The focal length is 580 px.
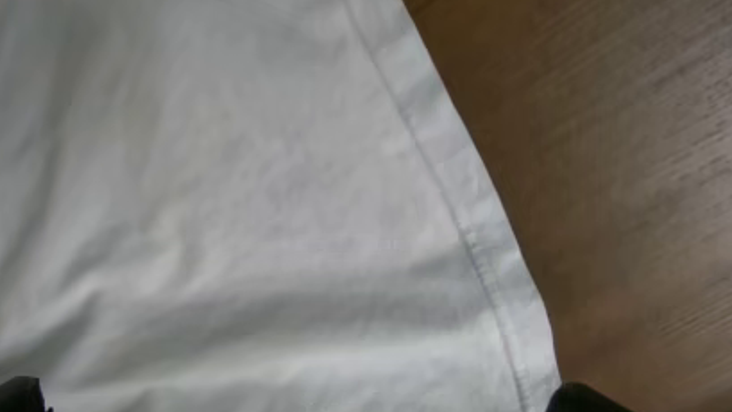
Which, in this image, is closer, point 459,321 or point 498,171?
point 498,171

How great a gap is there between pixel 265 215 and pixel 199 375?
9.7cm

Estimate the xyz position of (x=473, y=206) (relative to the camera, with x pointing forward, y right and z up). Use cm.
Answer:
(25.3, 4.4, 0.0)

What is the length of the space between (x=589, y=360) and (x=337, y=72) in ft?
0.575

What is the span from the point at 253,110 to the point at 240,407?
15.6 cm

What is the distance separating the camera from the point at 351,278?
267mm

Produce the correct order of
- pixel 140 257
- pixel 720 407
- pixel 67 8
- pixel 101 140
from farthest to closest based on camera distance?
pixel 720 407 → pixel 140 257 → pixel 101 140 → pixel 67 8

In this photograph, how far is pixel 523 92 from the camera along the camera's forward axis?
0.768ft

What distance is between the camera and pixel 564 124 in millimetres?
239

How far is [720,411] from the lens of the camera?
28.9 cm

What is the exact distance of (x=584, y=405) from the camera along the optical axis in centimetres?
8.9

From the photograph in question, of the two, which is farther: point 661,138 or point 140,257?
point 140,257

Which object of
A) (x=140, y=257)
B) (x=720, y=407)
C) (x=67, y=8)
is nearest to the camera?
(x=67, y=8)

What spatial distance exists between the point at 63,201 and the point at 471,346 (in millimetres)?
203

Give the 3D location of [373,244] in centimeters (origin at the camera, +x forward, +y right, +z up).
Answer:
(26.0, 0.2, -1.7)

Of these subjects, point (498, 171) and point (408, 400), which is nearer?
point (498, 171)

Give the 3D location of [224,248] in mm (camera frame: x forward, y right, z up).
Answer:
(263, -66, -19)

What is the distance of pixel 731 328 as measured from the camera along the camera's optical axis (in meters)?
0.272

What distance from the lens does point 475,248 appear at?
0.853ft

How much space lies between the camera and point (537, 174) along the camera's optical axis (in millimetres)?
247

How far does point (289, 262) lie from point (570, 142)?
129 millimetres

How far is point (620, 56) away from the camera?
0.228m
